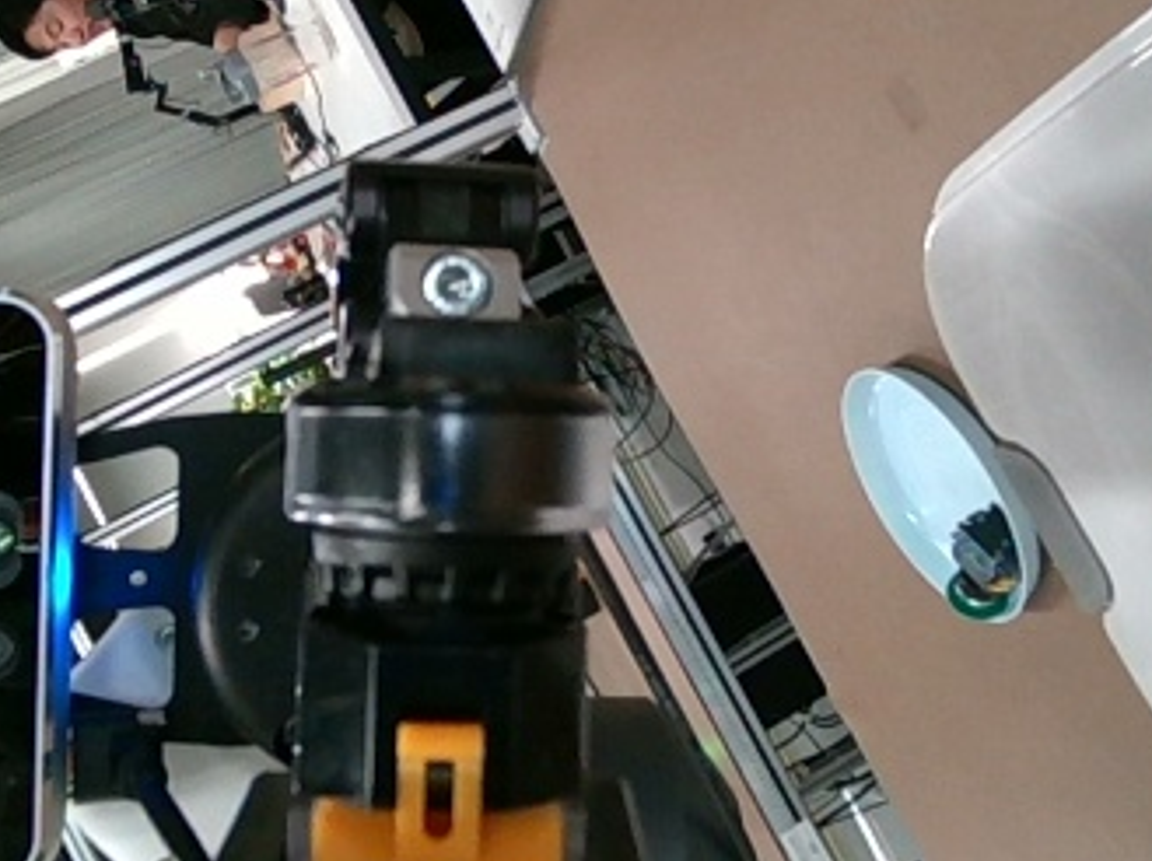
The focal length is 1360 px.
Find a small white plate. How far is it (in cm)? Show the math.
Pixel: (926, 456)
Edges: (876, 367), (1008, 618)
Apparent size = √((1008 - 876)² + (618 - 367)²) = 284 px
Real size ≈ 18.2 cm
Depth = focal length · real size / apparent size = 1360 · 18.2 / 284 = 87.2 cm
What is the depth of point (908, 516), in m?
0.95
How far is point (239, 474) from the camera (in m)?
0.28
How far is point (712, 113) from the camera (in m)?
0.98
